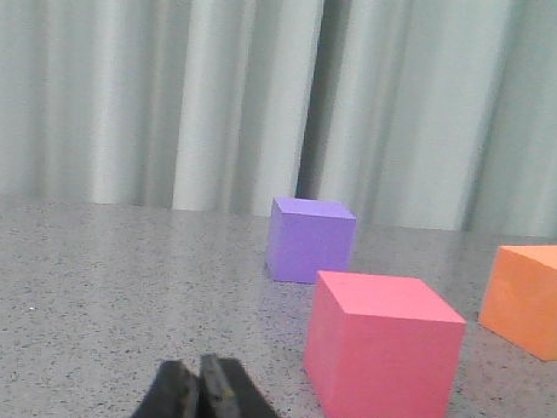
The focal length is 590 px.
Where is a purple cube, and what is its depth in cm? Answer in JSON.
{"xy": [310, 230], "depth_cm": 48.4}
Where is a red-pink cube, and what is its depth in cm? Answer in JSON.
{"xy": [383, 338], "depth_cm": 29.1}
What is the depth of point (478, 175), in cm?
74.1
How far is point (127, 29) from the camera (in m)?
0.655
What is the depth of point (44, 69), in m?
0.694
